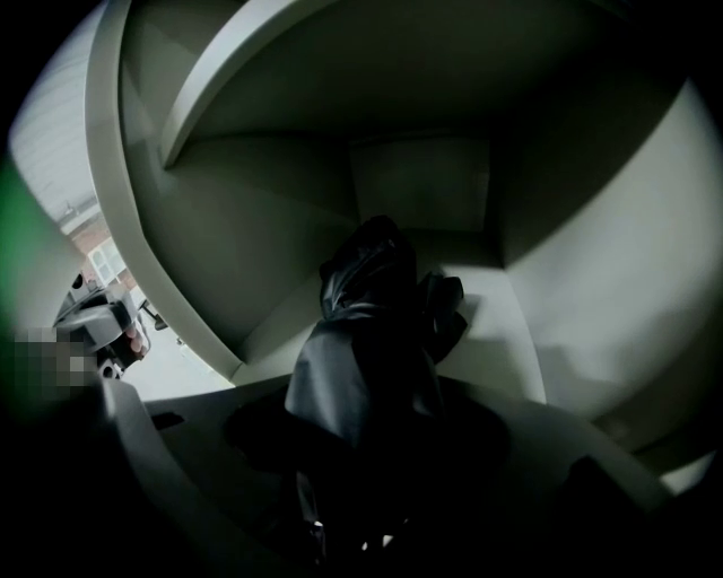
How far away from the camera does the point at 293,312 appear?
7.77 inches

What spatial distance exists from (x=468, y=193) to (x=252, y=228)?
0.388m

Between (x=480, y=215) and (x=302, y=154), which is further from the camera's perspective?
(x=480, y=215)

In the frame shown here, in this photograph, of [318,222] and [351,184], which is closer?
[318,222]

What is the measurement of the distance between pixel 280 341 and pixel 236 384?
0.060 meters

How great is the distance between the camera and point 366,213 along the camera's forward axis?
401 millimetres

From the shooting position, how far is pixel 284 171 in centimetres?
18.6

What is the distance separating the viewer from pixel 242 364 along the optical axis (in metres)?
0.142

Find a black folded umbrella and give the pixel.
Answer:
(368,340)

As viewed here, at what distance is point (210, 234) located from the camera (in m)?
0.124

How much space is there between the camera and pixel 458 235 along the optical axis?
1.059 ft

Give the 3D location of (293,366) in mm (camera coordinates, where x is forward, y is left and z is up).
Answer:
(138, 62, -70)

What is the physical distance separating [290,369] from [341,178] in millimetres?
344

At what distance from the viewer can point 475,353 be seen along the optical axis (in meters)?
0.123

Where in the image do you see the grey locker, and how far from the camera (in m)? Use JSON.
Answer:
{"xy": [491, 329], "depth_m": 0.138}

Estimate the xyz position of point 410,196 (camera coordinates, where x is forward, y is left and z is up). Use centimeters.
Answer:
(34.4, -10.6, 20.2)

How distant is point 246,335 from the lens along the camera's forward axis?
17.0 cm

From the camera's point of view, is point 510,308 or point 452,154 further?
point 452,154

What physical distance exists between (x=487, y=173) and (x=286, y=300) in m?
0.428
